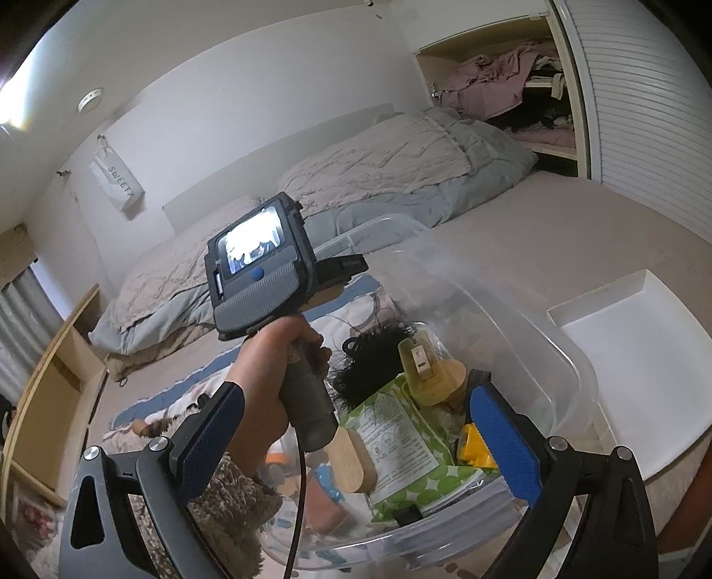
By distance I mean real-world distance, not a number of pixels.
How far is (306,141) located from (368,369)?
104.0cm

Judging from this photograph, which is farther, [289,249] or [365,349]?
[365,349]

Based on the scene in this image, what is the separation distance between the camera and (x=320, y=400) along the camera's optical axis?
7.28 inches

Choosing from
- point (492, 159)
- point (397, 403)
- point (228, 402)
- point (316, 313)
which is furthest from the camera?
point (492, 159)

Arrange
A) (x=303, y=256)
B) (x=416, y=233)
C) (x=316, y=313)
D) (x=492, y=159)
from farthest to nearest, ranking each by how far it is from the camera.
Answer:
(x=492, y=159)
(x=316, y=313)
(x=416, y=233)
(x=303, y=256)

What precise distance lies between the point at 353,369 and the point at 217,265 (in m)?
0.273

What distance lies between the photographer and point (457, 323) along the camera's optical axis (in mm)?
462

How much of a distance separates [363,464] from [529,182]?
3.172 feet

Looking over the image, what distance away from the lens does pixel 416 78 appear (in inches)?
42.13

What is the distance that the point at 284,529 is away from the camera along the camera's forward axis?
0.845 ft

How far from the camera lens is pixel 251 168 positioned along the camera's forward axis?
1050mm

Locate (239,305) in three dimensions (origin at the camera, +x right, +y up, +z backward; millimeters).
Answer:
(-88, -11, -196)

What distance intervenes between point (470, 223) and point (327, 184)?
0.451m

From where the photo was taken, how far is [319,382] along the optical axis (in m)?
0.195

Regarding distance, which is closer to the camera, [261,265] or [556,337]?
[556,337]

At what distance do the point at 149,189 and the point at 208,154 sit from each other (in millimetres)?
311

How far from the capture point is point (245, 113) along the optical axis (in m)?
0.937

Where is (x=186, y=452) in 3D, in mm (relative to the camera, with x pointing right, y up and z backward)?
(-51, -47, -60)

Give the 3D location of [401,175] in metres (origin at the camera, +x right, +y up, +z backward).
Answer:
(0.142, 0.364, -0.824)

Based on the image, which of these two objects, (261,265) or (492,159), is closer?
(261,265)

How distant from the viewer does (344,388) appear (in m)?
0.413

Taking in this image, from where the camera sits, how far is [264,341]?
0.598 feet

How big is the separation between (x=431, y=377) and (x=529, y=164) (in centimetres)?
88.4
